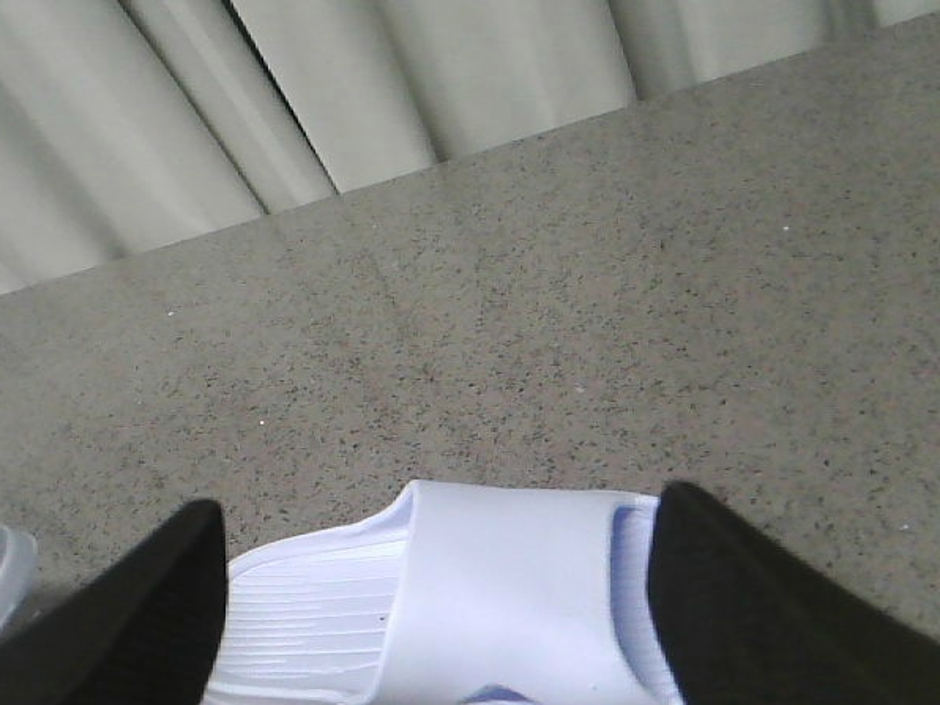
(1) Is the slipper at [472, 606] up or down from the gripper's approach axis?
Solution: down
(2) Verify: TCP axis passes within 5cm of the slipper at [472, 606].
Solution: no
